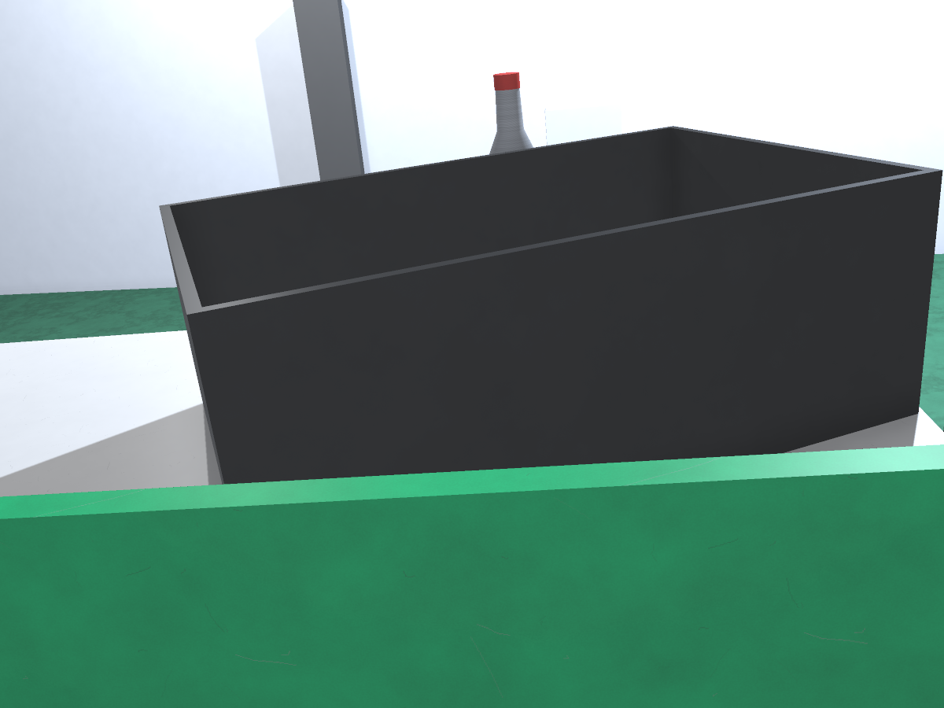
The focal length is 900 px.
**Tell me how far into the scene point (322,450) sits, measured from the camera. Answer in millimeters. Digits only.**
614

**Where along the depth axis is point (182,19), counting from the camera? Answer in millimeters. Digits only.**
3274

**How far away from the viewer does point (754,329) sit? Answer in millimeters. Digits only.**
714

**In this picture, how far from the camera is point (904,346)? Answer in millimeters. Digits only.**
778

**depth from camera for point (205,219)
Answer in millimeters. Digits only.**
916

